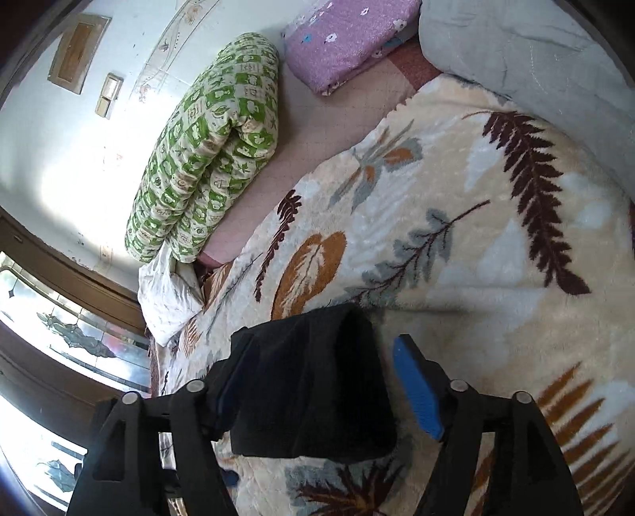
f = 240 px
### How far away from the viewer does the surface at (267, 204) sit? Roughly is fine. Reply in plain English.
Close to 0.50 meters.

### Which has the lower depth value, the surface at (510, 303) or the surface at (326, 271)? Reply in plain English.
Closer: the surface at (510, 303)

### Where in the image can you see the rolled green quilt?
(206, 155)

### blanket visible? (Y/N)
Y.

